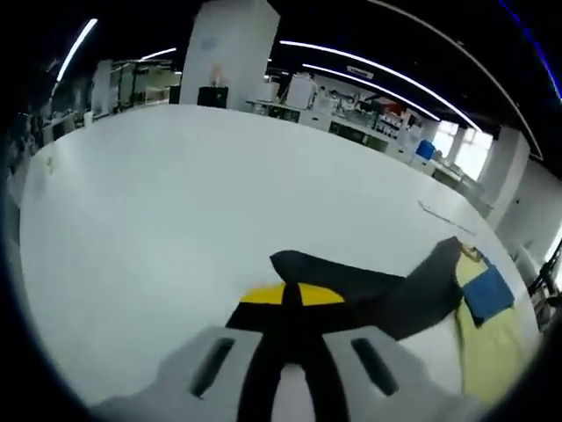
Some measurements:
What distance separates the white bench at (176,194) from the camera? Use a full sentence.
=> The distance between the lens and the white bench at (176,194) is 237 millimeters.
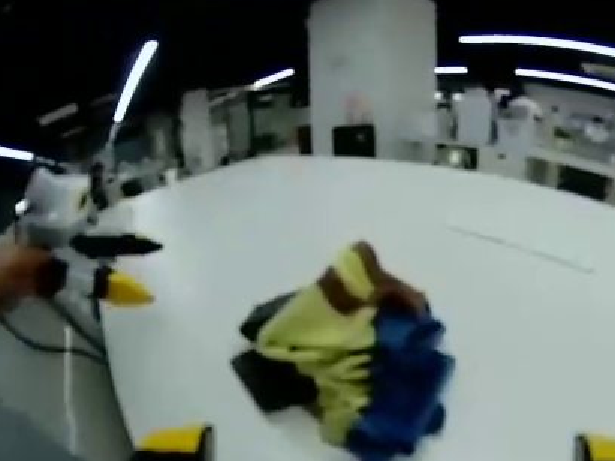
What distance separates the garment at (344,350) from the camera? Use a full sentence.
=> The distance between the lens and the garment at (344,350) is 213 millimeters.
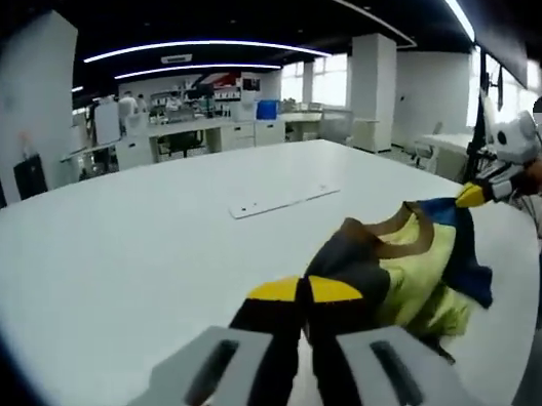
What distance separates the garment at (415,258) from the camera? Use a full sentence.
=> The distance between the lens and the garment at (415,258) is 171 millimeters.
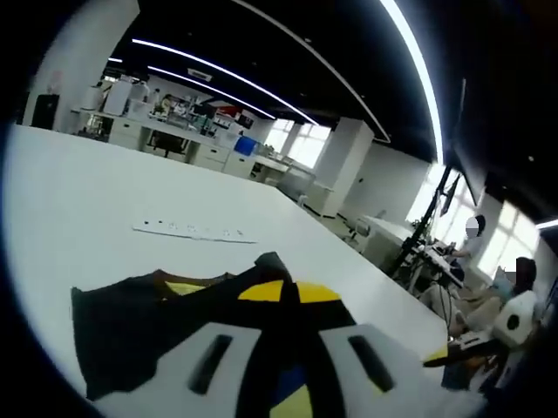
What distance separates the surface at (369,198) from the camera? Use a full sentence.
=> The distance between the lens and the surface at (369,198) is 4885 millimeters.
